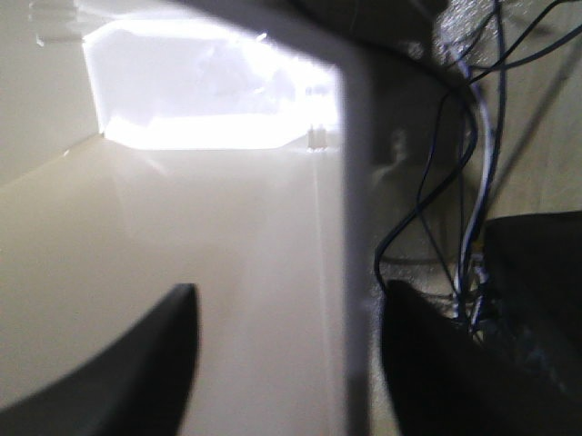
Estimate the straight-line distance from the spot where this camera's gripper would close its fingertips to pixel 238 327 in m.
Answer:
0.137

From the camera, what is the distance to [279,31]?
14.7cm

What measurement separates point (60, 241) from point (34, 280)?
0.057m

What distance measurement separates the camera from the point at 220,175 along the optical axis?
49.2 centimetres

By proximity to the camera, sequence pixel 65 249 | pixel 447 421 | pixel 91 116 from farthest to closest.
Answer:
pixel 91 116 > pixel 65 249 > pixel 447 421

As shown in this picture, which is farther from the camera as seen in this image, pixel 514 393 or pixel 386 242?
pixel 386 242

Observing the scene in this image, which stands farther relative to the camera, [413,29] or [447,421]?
[413,29]

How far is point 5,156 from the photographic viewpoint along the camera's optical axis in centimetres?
38.7

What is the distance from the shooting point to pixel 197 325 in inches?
4.83

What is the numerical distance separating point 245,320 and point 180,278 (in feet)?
0.239

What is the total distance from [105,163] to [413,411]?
1.580ft

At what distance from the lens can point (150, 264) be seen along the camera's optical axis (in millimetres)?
312

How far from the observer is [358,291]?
16.2cm

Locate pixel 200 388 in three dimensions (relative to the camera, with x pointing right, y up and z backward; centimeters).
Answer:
(-4.3, -8.8, -21.6)

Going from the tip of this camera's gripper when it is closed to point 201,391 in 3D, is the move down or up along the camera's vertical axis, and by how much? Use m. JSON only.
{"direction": "down", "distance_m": 0.059}

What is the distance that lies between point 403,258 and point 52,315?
0.472 meters

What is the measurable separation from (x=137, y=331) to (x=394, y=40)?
1.701 ft

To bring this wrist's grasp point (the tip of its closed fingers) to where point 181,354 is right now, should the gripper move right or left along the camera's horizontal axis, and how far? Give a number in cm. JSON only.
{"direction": "left", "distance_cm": 3.3}

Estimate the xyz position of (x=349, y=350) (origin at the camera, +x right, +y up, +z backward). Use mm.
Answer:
(19, -47, -144)

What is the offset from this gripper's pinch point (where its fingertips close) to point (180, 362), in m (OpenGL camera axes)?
(-0.030, -0.013, -0.002)

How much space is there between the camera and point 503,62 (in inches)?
21.20

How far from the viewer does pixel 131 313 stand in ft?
0.857

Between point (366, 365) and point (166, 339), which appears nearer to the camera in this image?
point (166, 339)

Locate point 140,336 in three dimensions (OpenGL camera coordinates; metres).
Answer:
(-0.031, -0.028, -0.094)

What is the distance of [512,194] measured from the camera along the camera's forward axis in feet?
1.975

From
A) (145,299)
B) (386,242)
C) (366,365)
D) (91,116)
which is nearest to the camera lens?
(366,365)

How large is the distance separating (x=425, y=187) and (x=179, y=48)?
35.4 centimetres
